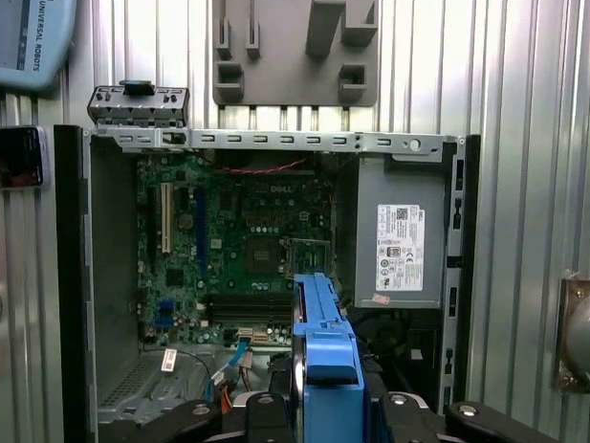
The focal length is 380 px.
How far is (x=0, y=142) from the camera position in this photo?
1.552 feet

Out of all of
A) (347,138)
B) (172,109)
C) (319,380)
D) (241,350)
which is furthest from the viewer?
(241,350)

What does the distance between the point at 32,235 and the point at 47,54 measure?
0.227m

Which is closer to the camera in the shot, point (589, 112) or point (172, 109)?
point (172, 109)

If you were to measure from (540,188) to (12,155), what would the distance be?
2.236 feet

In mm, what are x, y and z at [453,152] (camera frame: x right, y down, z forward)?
(136, -59, 324)

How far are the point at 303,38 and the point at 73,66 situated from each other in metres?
0.294

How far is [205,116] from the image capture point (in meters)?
0.486

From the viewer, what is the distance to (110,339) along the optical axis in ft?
1.303

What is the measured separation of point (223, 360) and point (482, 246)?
1.220 feet

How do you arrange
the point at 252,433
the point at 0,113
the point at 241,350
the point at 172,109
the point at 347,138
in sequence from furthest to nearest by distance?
1. the point at 0,113
2. the point at 241,350
3. the point at 172,109
4. the point at 347,138
5. the point at 252,433

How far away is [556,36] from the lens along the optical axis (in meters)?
0.484

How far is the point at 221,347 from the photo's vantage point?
491 millimetres

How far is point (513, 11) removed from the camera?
48.2 cm

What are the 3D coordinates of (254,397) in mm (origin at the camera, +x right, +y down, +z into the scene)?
(-12, 53, 113)

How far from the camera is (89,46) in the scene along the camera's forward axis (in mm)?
479

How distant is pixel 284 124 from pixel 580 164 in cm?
39.5

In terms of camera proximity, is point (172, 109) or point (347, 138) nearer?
point (347, 138)

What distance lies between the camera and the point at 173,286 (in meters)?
0.479

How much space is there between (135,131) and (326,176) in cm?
23.3

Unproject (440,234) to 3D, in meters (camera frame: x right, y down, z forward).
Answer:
(0.130, 0.012, 0.337)

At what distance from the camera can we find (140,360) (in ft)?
1.577

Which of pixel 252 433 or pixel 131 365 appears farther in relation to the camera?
pixel 131 365
